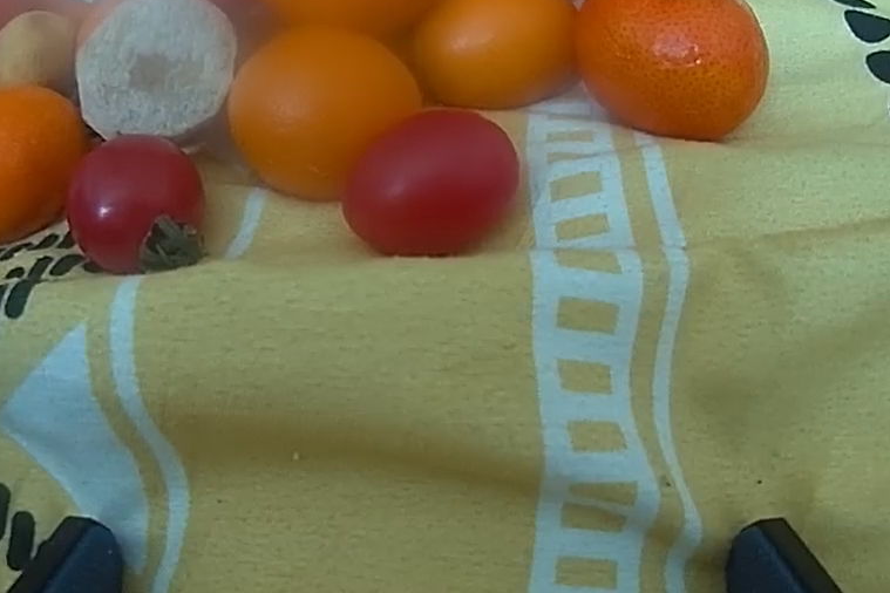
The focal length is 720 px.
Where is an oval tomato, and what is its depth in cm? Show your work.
Location: (432, 181)
Opposite edges: (346, 182), (518, 182)
Size in pixels = 518 - 346 = 172 px
Actual size ≈ 3.0 cm
Distance from the camera = focal length * actual size / size in pixels = 720 * 3.0 / 172 = 12.6 cm
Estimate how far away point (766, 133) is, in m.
0.137
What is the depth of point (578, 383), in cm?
9.5
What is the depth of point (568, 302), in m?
0.098
